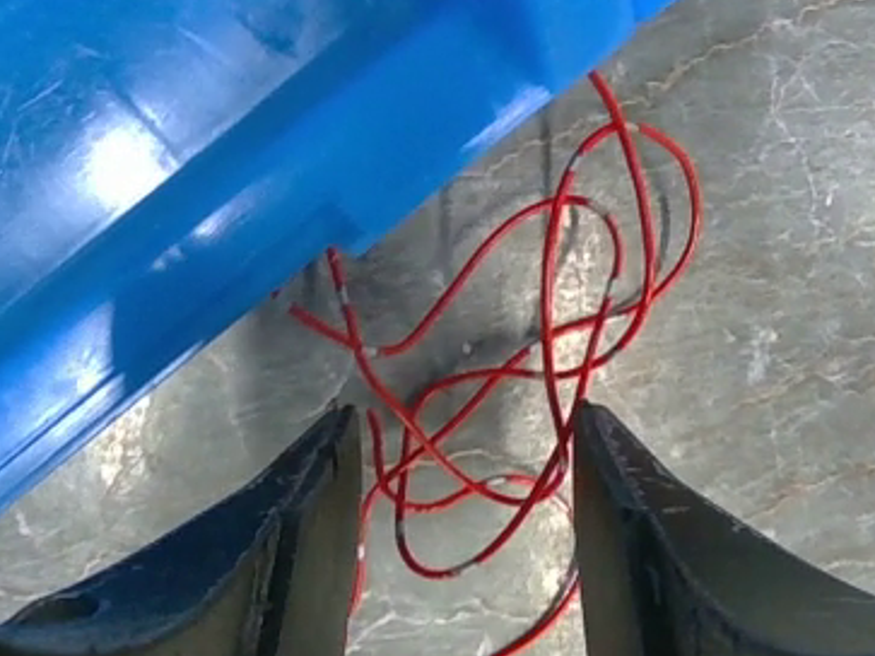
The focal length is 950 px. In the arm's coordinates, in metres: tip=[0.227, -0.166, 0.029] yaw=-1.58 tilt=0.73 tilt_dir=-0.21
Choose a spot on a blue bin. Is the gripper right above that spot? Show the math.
Blue bin: at (95, 27)
Going straight down, the gripper lands at: (444, 405)
Error right in the image ≈ -0.054 m
Error up in the image ≈ 0.064 m
Image right, in the arm's axes = (cos(yaw), sin(yaw)) = (cos(-1.58), sin(-1.58)) = (-0.009, -1.000)
Image up, in the arm's axes = (-sin(yaw), cos(yaw)) = (1.000, -0.009)
Move = error right · image right + error up · image up = -0.054 · (-0.009, -1.000) + 0.064 · (1.000, -0.009) = (0.064, 0.053) m
Goal = tip + move = (0.227, -0.166) + (0.064, 0.053) = (0.291, -0.113) m
Distance to move = √(0.064² + 0.053²) = 0.083 m
Lined up (within 0.02 m)? 0.083 ≥ 0.02, so no
